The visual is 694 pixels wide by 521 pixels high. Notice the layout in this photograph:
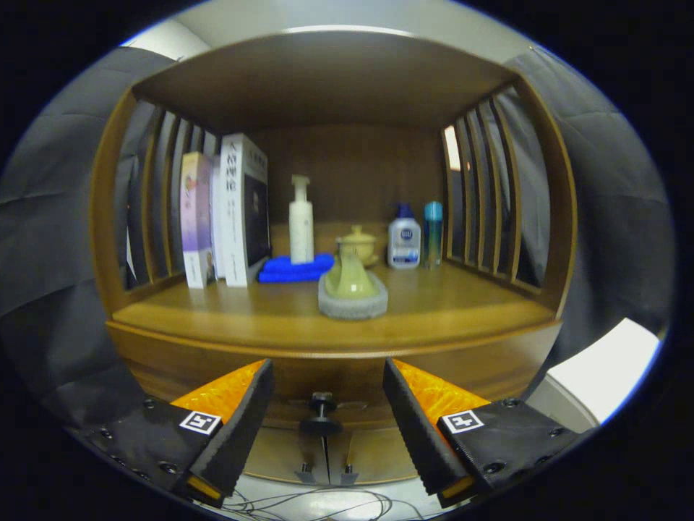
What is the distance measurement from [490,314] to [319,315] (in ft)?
0.607

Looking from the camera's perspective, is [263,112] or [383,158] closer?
[263,112]

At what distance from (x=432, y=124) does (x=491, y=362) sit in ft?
1.806

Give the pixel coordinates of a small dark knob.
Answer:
(321, 412)

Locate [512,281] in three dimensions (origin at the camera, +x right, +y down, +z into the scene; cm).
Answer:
(24.8, 3.2, 29.1)

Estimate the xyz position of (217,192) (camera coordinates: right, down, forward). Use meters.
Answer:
(-0.196, -0.122, 0.311)

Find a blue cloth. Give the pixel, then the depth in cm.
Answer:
[295,269], 36.1 cm

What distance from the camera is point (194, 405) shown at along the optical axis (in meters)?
0.069

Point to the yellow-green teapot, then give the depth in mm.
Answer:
(350, 278), 244 mm

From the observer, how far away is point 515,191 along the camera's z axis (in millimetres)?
265

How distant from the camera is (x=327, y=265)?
1.237 ft

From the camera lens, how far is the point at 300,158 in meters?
0.485

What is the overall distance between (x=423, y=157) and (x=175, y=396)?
67.9 cm

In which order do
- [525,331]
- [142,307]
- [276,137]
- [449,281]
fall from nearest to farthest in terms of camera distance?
[525,331] → [142,307] → [449,281] → [276,137]

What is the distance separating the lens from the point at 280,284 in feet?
1.129

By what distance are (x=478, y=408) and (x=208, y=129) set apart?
628 mm

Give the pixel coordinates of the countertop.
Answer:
(324, 323)

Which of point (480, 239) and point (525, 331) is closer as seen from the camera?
point (525, 331)

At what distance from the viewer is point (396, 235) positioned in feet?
1.427

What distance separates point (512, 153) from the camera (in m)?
0.254

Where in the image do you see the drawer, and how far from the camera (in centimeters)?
[327,383], 16.9 centimeters

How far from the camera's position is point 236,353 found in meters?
0.165
